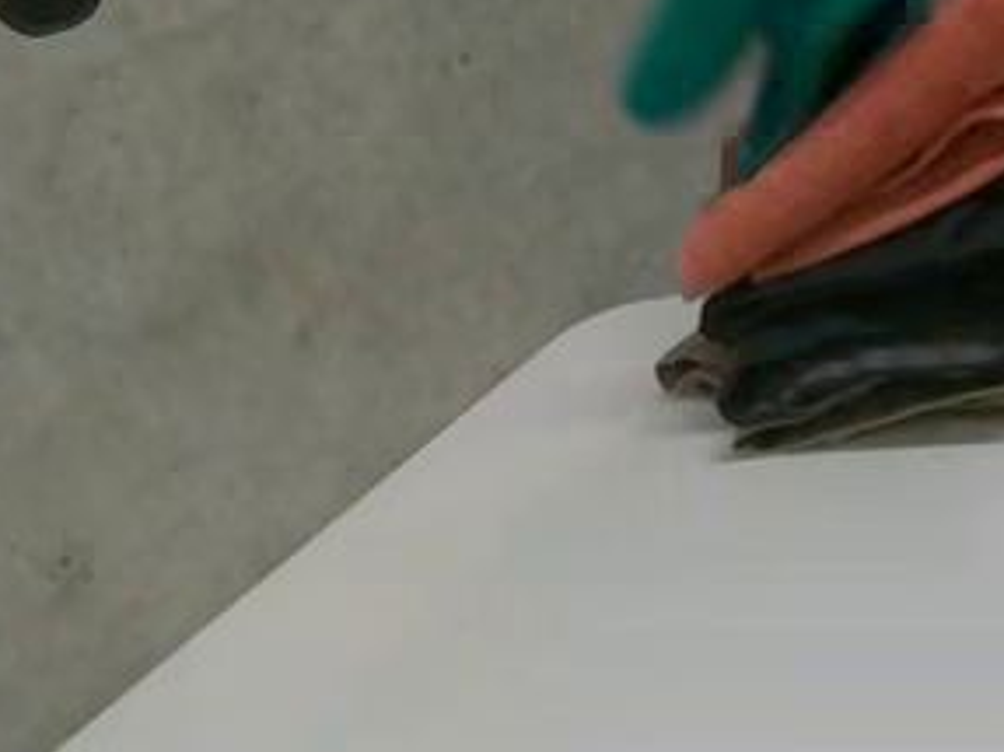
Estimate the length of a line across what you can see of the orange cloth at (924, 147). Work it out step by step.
Real span ≈ 6.7 cm
Edge pixels: (863, 77), (968, 198)
Span in pixels = √((968 − 863)² + (198 − 77)²) = 160 px
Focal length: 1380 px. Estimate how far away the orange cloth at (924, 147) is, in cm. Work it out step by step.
Distance = focal length × real span ÷ span in pixels = 1380 × 6.7 ÷ 160 = 57.8 cm
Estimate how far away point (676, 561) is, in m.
0.600
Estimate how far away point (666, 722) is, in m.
0.491
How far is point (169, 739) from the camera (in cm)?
64.9
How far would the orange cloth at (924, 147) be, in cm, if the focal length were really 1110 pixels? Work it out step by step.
Distance = focal length × real span ÷ span in pixels = 1110 × 6.7 ÷ 160 = 46.5 cm
